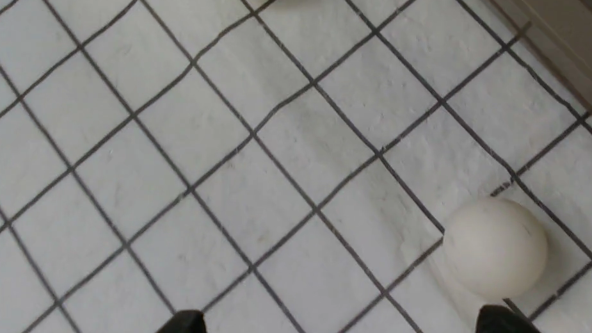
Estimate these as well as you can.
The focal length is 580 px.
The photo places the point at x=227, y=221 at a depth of 27.4 cm.
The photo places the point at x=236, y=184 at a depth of 27.8 cm.
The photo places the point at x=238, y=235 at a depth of 27.2 cm.
